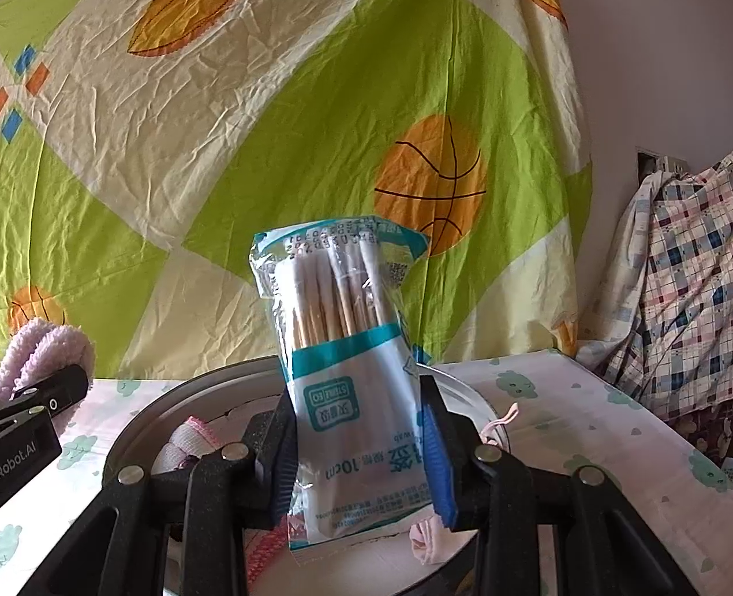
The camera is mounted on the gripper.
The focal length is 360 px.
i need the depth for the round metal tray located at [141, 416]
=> About 0.221 m from the camera.
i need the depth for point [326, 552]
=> About 0.097 m from the camera.
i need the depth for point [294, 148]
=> About 0.353 m from the camera.
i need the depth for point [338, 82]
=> About 0.333 m from the camera.
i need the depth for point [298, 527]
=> About 0.096 m from the camera.
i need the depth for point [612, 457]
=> About 0.231 m from the camera.
